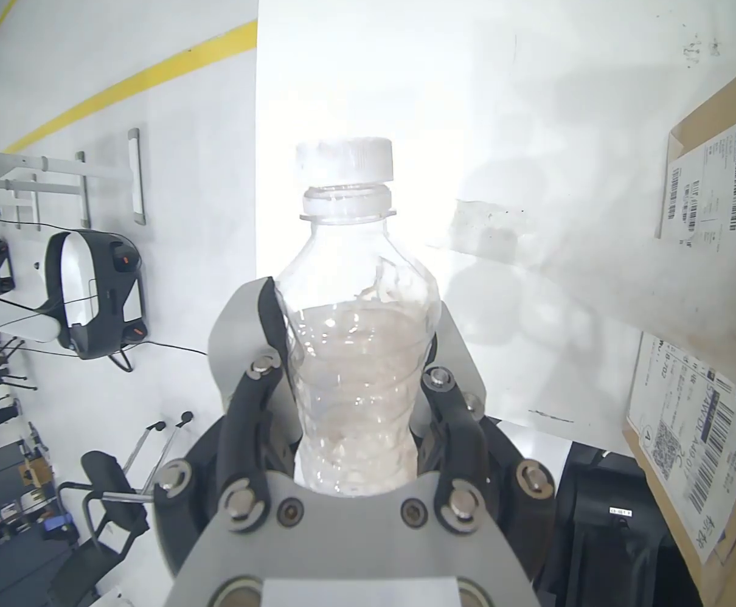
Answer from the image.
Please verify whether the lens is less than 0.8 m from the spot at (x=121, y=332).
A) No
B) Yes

A

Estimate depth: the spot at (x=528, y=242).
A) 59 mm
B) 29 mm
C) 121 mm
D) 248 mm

D

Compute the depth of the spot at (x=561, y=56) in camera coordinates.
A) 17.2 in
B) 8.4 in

B

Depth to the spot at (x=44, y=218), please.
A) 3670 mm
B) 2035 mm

B

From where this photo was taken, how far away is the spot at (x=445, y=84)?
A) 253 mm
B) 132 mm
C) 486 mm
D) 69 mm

A

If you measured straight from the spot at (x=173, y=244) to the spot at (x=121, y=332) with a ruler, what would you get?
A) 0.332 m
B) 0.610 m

B

